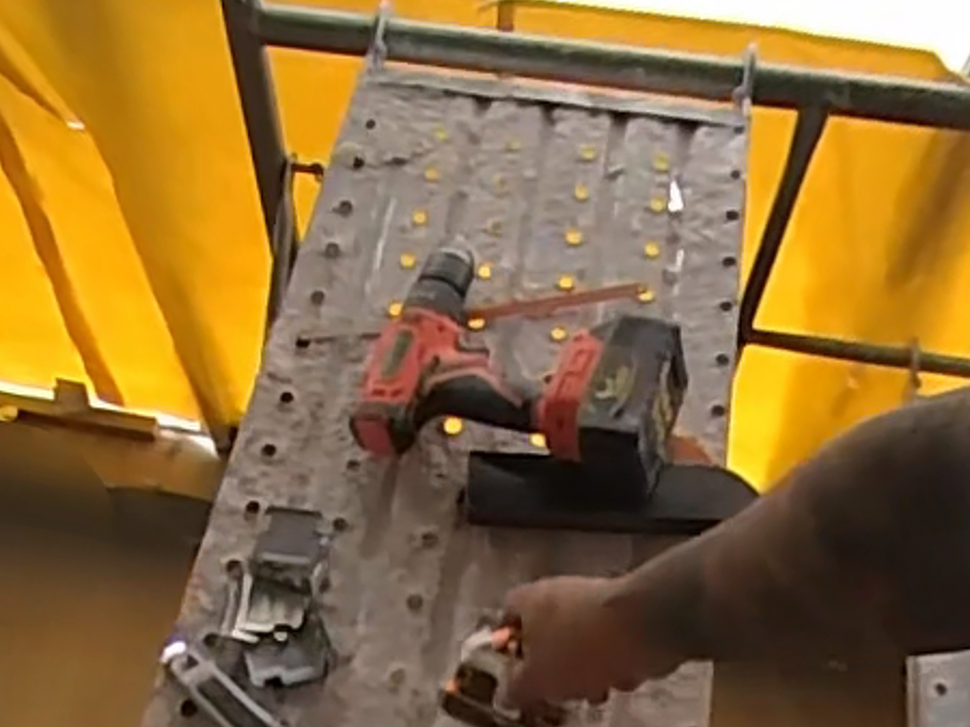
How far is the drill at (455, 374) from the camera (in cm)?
92.4
